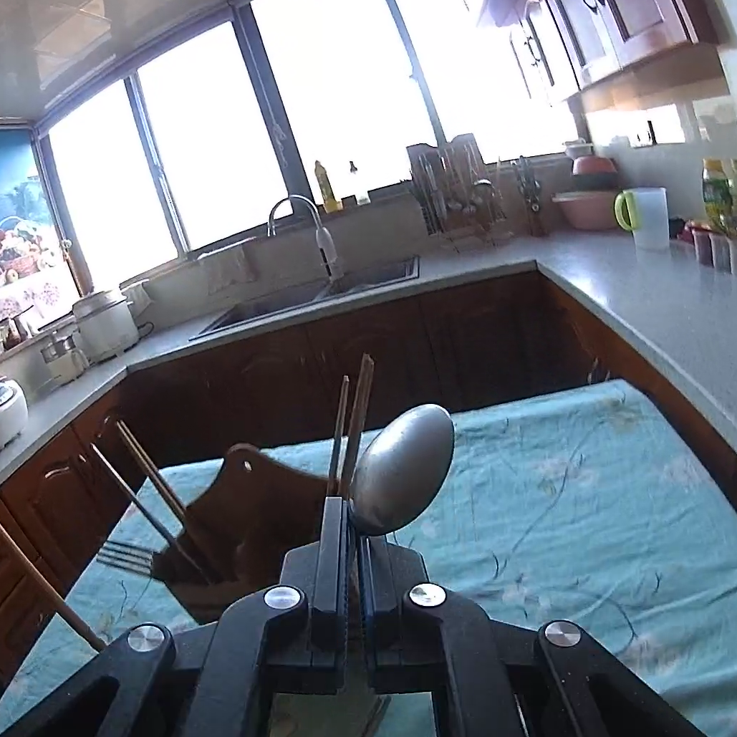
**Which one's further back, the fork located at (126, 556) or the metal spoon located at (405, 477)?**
fork

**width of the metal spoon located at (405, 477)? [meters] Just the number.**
0.021

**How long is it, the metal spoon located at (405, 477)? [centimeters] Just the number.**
3.6

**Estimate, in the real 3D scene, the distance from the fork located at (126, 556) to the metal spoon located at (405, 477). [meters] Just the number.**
0.558

